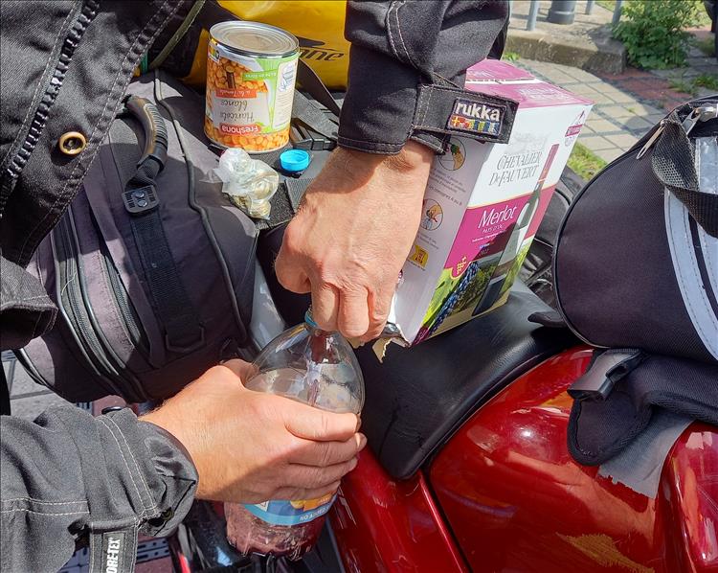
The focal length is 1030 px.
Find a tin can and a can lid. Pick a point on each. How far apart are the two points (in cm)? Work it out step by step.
Tin can: pixel (250, 85), depth ≈ 91.2 cm
Can lid: pixel (255, 38), depth ≈ 95.4 cm
Gap in the image plane ≈ 5.2 cm
Depth gap = 95.4 - 91.2 = 4.2 cm
Total distance = √(gap in the image plane² + depth gap²) = √(5.2² + 4.2²) = 6.7 cm
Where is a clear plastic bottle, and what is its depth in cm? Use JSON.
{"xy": [311, 385], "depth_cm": 86.3}
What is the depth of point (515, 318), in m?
0.79
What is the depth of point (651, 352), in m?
0.67
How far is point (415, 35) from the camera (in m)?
0.67
